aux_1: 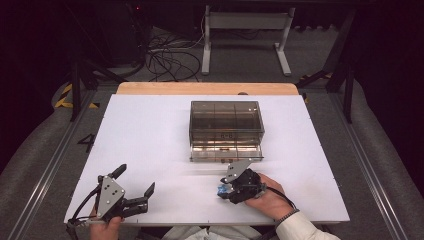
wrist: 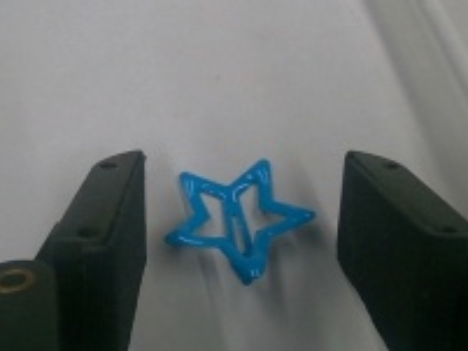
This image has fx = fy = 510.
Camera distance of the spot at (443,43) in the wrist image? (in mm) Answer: 137 millimeters
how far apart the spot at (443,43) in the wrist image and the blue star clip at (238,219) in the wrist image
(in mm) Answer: 74 millimeters
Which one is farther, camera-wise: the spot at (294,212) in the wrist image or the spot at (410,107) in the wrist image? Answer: The spot at (410,107) in the wrist image
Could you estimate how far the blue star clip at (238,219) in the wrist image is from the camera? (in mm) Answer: 113 millimeters
